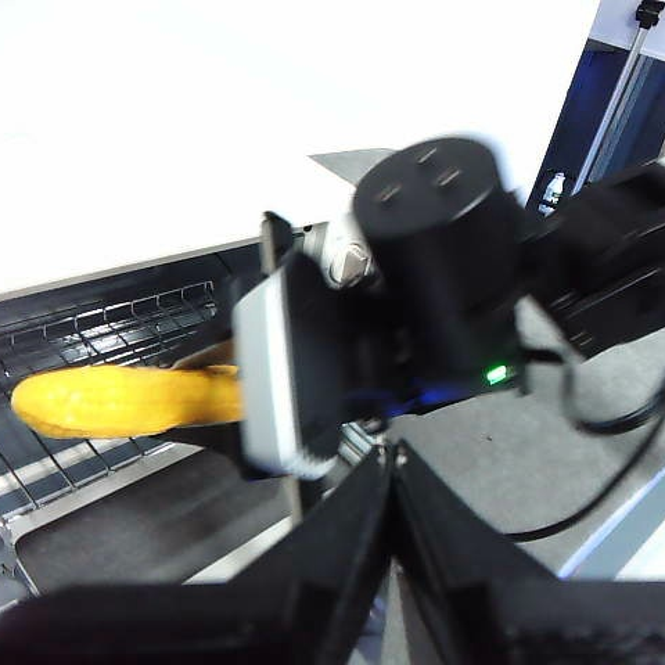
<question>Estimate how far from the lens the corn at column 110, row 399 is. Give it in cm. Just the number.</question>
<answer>20.1</answer>
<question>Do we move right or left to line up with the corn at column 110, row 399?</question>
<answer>left</answer>
